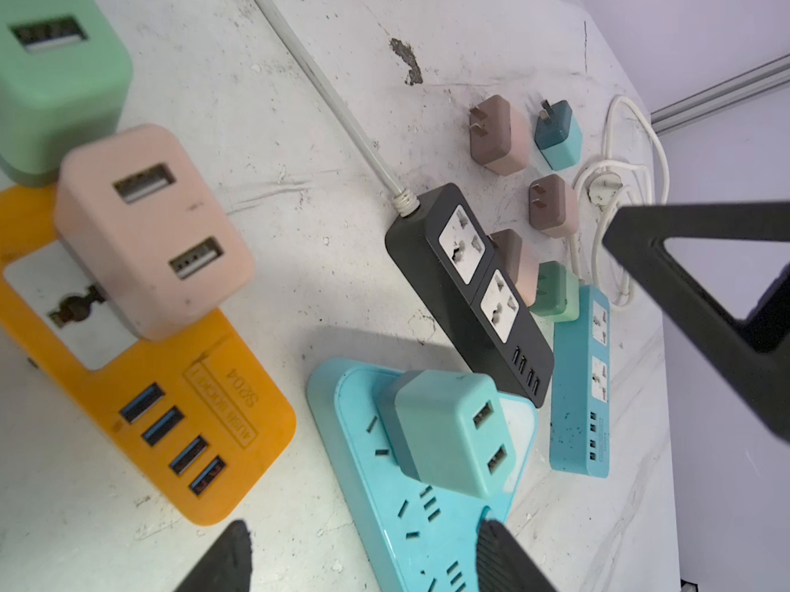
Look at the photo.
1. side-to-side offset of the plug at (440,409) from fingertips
Right 2.7 cm
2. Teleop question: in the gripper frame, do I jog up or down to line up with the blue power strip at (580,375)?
Down
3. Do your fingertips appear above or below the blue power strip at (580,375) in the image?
Below
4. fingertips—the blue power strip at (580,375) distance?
30.9 cm
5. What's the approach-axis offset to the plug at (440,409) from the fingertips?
5.4 cm
